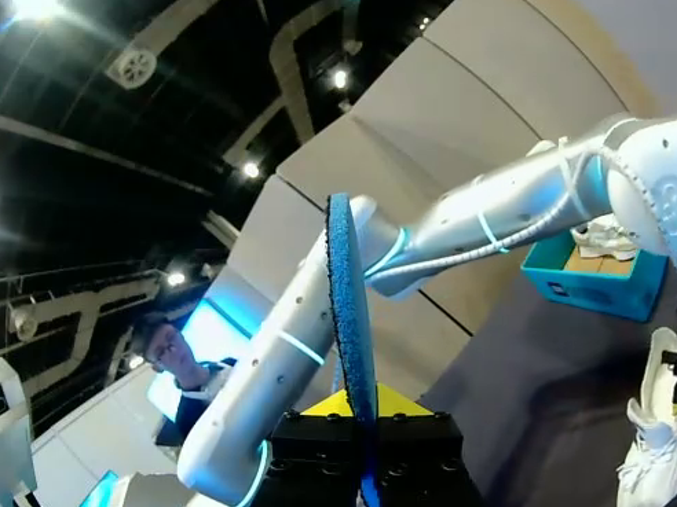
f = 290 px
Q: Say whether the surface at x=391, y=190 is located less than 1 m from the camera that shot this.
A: No
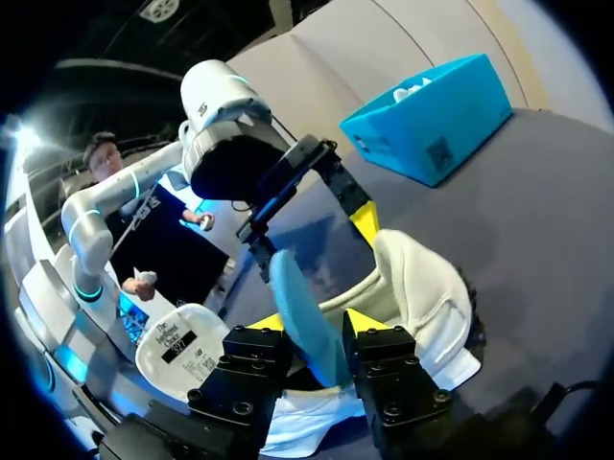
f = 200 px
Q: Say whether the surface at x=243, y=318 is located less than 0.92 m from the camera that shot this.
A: Yes
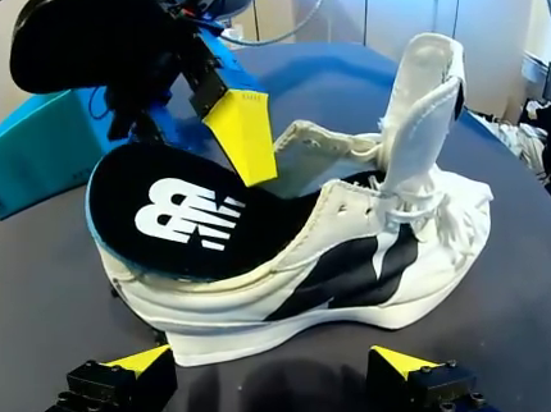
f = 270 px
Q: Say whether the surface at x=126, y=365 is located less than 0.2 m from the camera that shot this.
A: Yes
